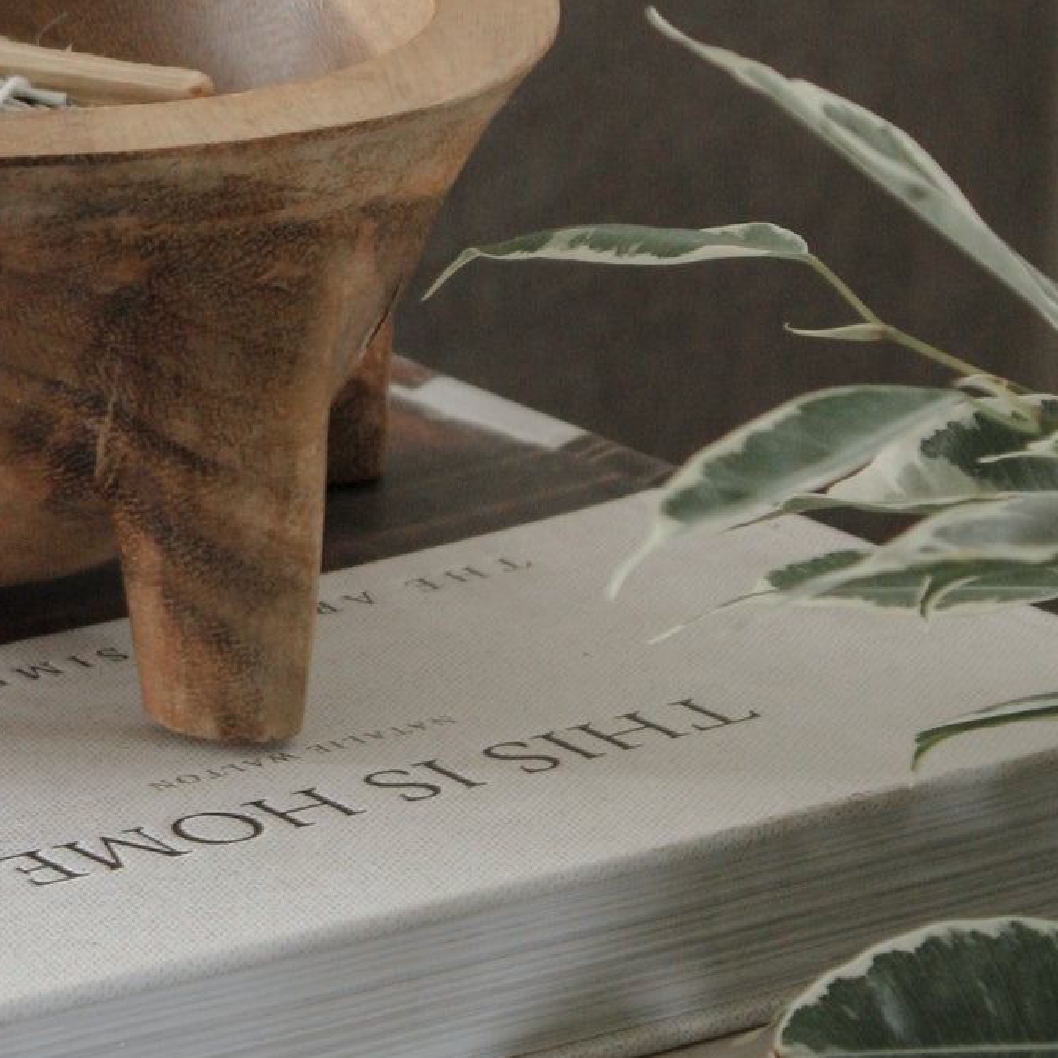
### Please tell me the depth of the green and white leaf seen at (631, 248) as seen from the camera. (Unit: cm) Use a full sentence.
The distance from the camera to the green and white leaf seen at (631, 248) comes out to 76.6 centimetres.

